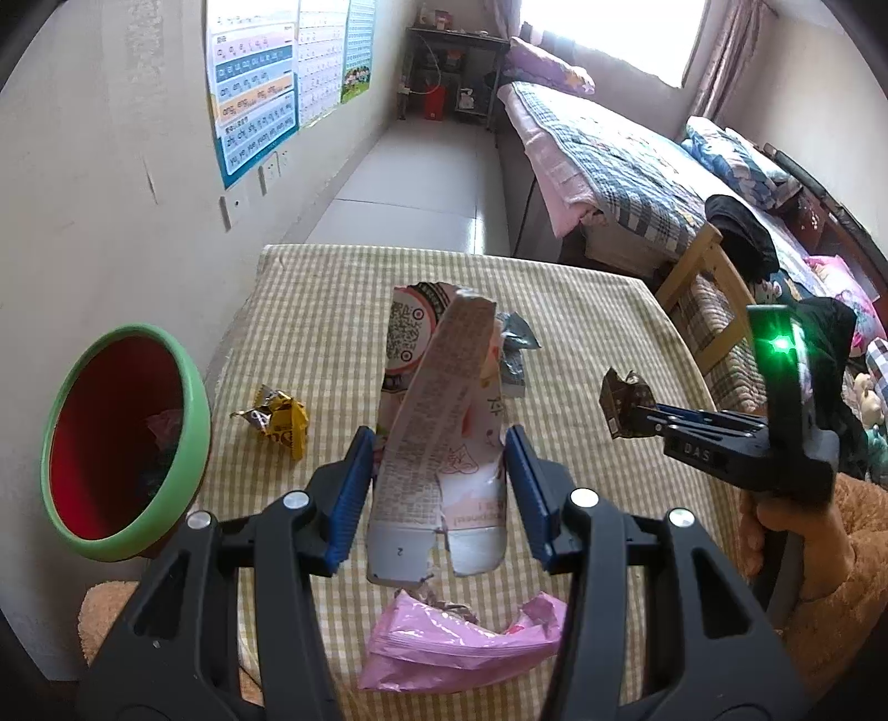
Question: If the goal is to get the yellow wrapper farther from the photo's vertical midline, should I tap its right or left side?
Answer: right

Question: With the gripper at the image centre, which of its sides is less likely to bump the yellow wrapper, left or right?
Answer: right

